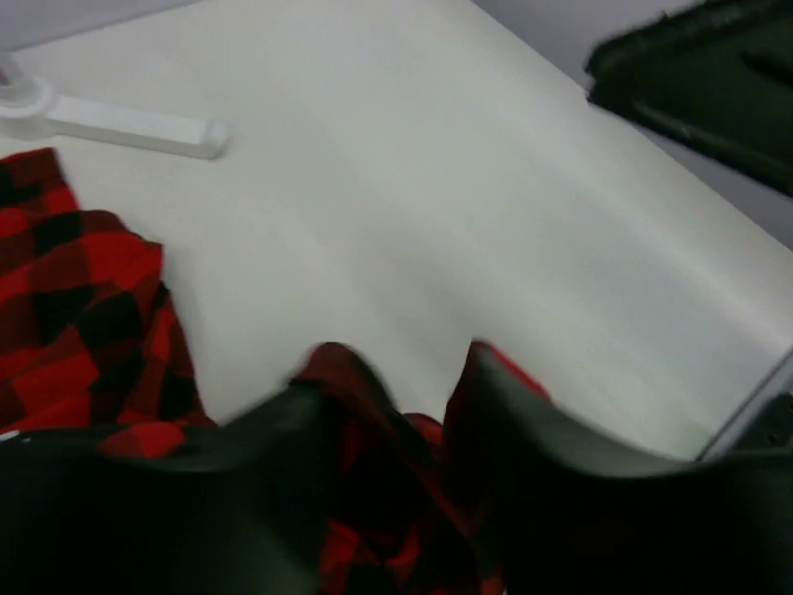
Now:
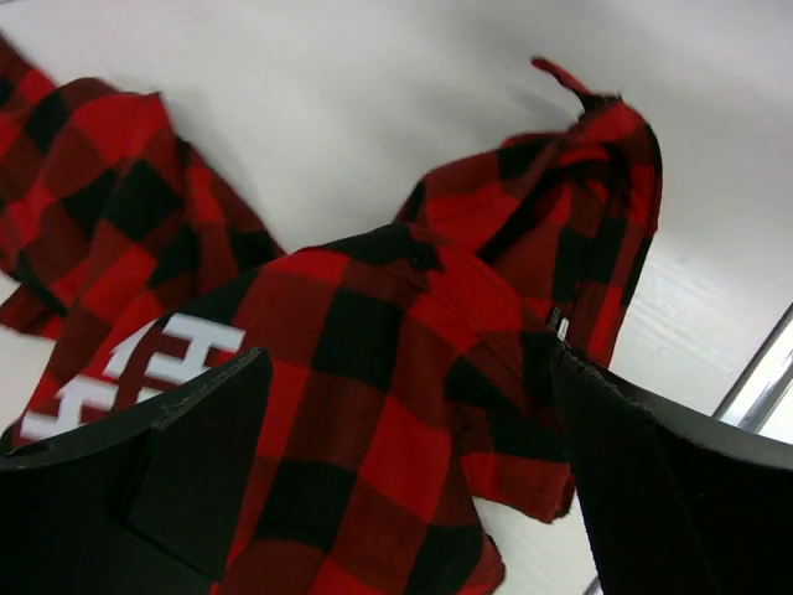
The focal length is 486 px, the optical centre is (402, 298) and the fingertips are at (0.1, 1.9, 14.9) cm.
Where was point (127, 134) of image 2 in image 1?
[121, 266]
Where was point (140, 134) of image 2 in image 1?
[133, 270]
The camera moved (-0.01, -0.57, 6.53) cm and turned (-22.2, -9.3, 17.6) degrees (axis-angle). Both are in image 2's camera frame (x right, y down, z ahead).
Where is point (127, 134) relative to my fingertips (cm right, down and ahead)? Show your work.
Match in image 1: (121, 266)
Lens distortion: small
Corrected for the turn = (121, 266) rotated by (22.2, 9.3, -17.6) degrees = (178, 154)
Disparity in x = 178 - 127 = 51 px
Pixels from centre = 178 - 402 = -224 px
Depth = (focal length * move right - pixels from centre * move ahead) / disparity = (486 * (-0.01) - (-224) * 6.53) / 51 = (-4.86 - (-1462.72)) / 51 = 1457.86 / 51 = 28.6 cm
Right of the camera ~ -16.5 cm
Down from the camera ~ -9.8 cm
From the fingertips = (right, down, depth) - fingertips = (-16.5, -9.8, 28.6) - (0.1, 1.9, 14.9) = (-16.6, -11.7, 13.7) cm
Would closing now pinch that exact spot? no
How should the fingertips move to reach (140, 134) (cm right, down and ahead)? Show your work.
Match in image 1: (133, 270)
Lens distortion: small
Corrected for the turn = (133, 270) rotated by (22.2, 9.3, -17.6) degrees = (189, 154)
Disparity in x = 189 - 140 = 49 px
Pixels from centre = 189 - 402 = -213 px
Depth = (focal length * move right - pixels from centre * move ahead) / disparity = (486 * (-0.01) - (-213) * 6.53) / 49 = (-4.86 - (-1390.89)) / 49 = 1386.03 / 49 = 28.3 cm
Right of the camera ~ -15.4 cm
Down from the camera ~ -9.7 cm
From the fingertips = (right, down, depth) - fingertips = (-15.4, -9.7, 28.3) - (0.1, 1.9, 14.9) = (-15.5, -11.6, 13.4) cm
Would closing now pinch that exact spot? no
